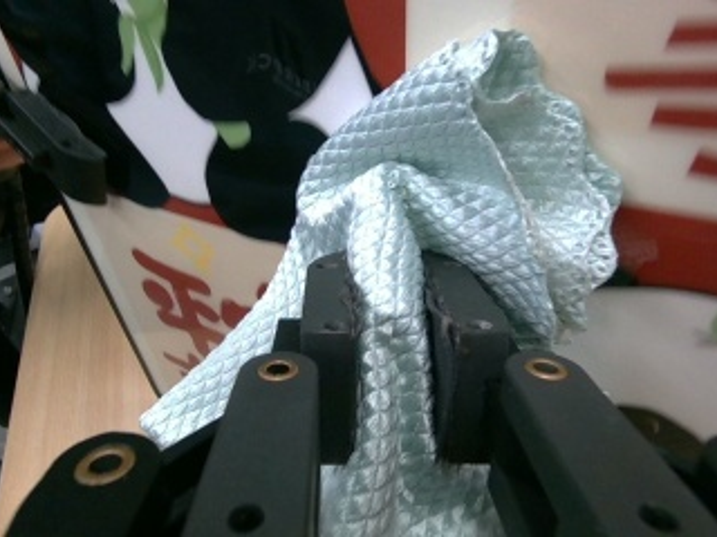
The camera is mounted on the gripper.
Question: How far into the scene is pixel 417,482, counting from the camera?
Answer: 83 mm.

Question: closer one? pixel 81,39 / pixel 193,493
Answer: Pixel 193,493.

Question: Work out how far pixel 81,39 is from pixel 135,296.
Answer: 110 mm.

